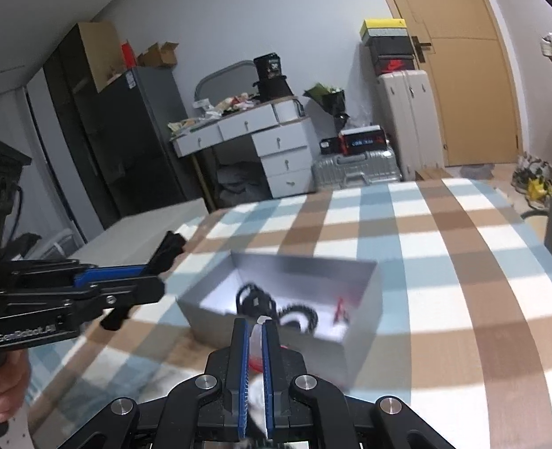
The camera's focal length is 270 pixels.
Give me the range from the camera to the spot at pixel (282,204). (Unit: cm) 64.1 centimetres
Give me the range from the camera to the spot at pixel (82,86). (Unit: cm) 187.1 centimetres
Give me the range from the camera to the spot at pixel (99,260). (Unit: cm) 54.9 centimetres
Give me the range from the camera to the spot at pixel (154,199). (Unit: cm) 216.5 centimetres
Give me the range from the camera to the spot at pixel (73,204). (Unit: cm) 256.4 centimetres
